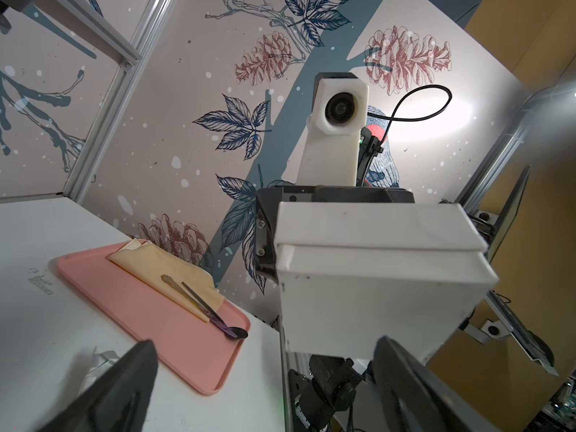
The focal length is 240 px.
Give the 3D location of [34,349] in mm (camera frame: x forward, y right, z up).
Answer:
(291, -336, -165)

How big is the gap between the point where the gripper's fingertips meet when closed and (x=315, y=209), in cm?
5.7

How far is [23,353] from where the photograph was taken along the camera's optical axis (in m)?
0.280

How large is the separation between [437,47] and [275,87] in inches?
17.77

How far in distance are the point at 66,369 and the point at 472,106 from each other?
3.431 feet

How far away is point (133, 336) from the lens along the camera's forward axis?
0.396 meters

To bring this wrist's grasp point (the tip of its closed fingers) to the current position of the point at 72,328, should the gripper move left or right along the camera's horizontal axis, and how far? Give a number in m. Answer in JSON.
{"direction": "left", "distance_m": 0.323}

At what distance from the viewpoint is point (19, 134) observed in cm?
46.3

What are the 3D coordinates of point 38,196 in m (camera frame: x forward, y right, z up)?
(0.574, -0.659, 0.048)

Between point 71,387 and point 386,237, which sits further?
point 71,387

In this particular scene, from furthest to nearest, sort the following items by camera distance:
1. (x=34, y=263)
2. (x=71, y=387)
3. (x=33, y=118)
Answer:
(x=33, y=118)
(x=34, y=263)
(x=71, y=387)

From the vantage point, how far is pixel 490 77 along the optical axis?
729mm

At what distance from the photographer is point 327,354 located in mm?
123

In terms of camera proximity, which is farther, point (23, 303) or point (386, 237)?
point (23, 303)

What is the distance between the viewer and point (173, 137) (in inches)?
26.72

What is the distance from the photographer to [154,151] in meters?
0.682

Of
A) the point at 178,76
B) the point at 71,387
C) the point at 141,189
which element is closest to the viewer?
the point at 71,387

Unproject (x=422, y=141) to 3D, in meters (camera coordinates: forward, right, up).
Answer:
(0.741, 0.382, 0.202)

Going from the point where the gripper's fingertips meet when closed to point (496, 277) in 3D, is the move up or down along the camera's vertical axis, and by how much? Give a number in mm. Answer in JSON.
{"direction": "up", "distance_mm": 30}

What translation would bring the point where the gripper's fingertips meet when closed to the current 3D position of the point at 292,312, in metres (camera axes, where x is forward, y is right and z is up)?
(0.008, 0.011, 0.011)

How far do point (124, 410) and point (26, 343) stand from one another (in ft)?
1.251

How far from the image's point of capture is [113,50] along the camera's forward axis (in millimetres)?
572

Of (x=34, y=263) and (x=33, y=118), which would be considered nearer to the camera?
(x=34, y=263)

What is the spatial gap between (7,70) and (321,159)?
61.4cm

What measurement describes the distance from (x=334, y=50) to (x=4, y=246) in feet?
2.760

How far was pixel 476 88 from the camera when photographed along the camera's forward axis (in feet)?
2.397

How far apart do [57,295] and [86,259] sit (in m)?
0.113
